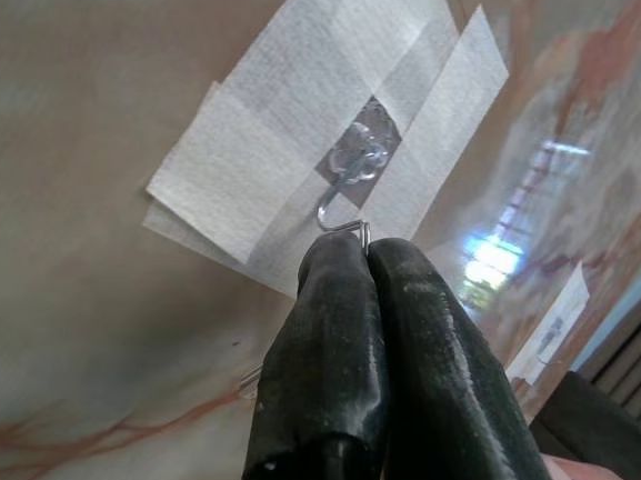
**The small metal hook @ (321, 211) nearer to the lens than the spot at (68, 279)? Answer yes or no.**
no

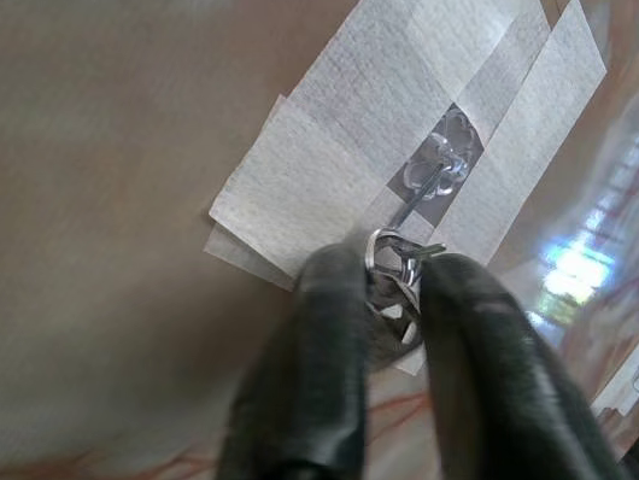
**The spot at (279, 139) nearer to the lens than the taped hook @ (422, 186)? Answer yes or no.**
yes

